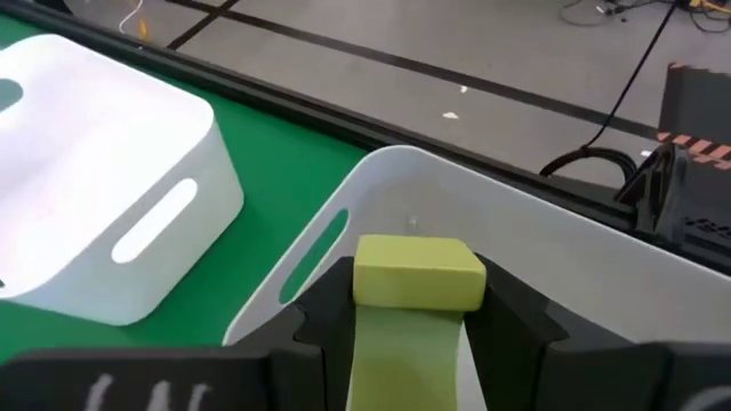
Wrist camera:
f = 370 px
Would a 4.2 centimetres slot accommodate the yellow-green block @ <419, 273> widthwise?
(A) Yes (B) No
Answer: (A)
